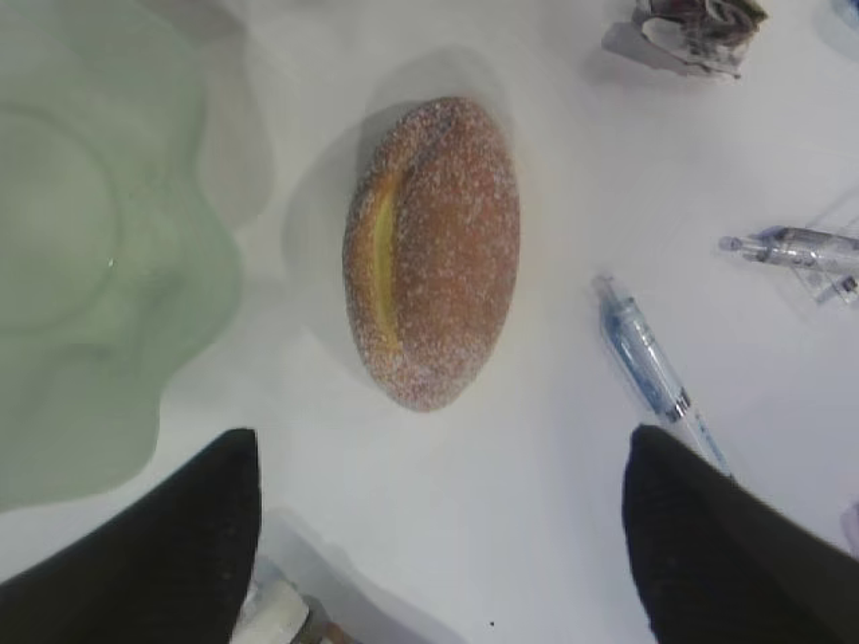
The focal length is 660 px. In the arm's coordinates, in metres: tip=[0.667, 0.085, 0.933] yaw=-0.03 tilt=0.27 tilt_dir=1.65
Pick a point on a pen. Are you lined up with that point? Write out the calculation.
Pen: at (624, 325)
Where the gripper would land: (446, 362)
Gap right in the image ≈ 0.072 m
Gap up in the image ≈ 0.007 m
Image right, in the arm's axes = (cos(yaw), sin(yaw)) = (cos(-0.03), sin(-0.03)) = (1.000, -0.030)
Image up, in the arm's axes = (-sin(yaw), cos(yaw)) = (0.030, 1.000)
Move = gap right · image right + gap up · image up = 0.072 · (1.000, -0.030) + 0.007 · (0.030, 1.000) = (0.072, 0.005) m
Goal = tip + move = (0.667, 0.085) + (0.072, 0.005) = (0.739, 0.090) m
Length of the move = √(0.072² + 0.005²) = 0.072 m
Lined up (within 0.02 m)? 0.072 ≥ 0.02, so no
